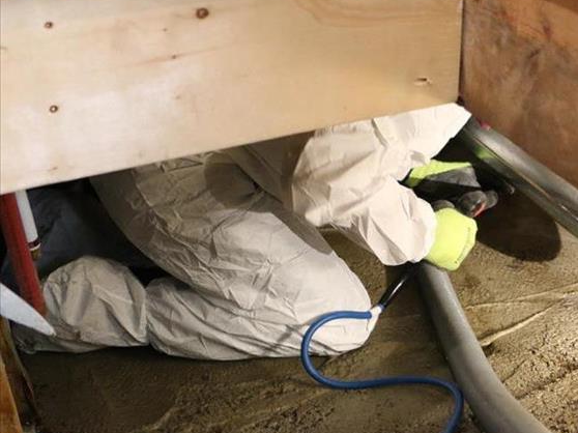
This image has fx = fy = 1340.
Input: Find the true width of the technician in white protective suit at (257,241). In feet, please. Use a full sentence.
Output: The physical width of the technician in white protective suit at (257,241) comes out to 1.3 feet.
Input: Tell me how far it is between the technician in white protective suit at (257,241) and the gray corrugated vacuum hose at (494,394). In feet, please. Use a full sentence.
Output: The 3D distance between the technician in white protective suit at (257,241) and the gray corrugated vacuum hose at (494,394) comes to 1.7 feet.
